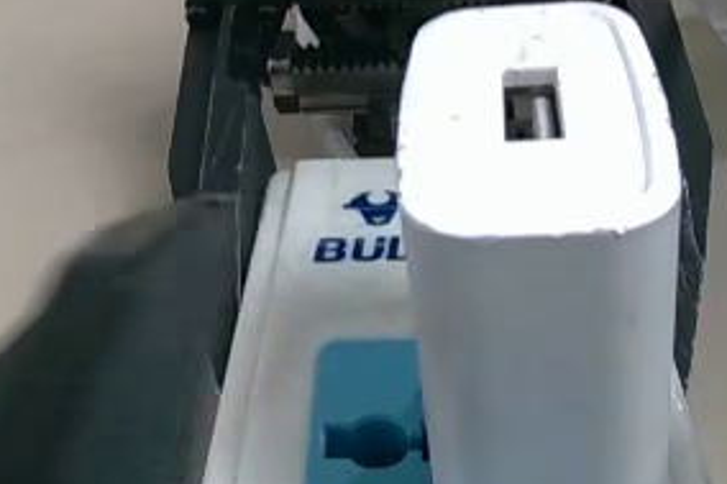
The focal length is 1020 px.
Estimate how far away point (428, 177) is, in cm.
8.6
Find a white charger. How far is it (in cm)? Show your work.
Location: (538, 149)
Edge pixels: (417, 308), (674, 289)
Size in the image = sqrt((674 - 417)**2 + (308 - 289)**2) = 258 px
Real size ~ 2.1 cm
Depth = focal length * real size / size in the image = 1020 * 2.1 / 258 = 8.3 cm
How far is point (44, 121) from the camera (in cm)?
24.4
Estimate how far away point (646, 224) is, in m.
0.079
